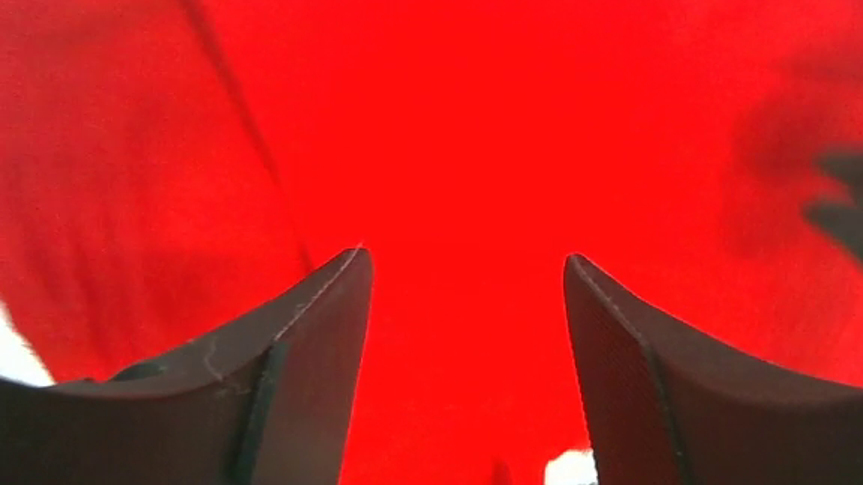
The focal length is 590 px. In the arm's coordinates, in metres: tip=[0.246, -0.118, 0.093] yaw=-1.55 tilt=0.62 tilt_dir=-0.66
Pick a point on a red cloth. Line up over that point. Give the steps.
Red cloth: pixel (517, 50)
Where the gripper would land: (379, 167)
Error right in the image ≈ 0.053 m
Error up in the image ≈ 0.039 m
Image right, in the arm's axes = (cos(yaw), sin(yaw)) = (cos(-1.55), sin(-1.55)) = (0.021, -1.000)
Image up, in the arm's axes = (-sin(yaw), cos(yaw)) = (1.000, 0.021)
Move = error right × image right + error up × image up = 0.053 × (0.021, -1.000) + 0.039 × (1.000, 0.021) = (0.040, -0.052) m
Goal = tip + move = (0.246, -0.118) + (0.040, -0.052) = (0.286, -0.170) m
Distance to move = √(0.040² + (-0.052)²) = 0.066 m
Already lined up (within 0.02 m)? 0.066 ≥ 0.02, so no
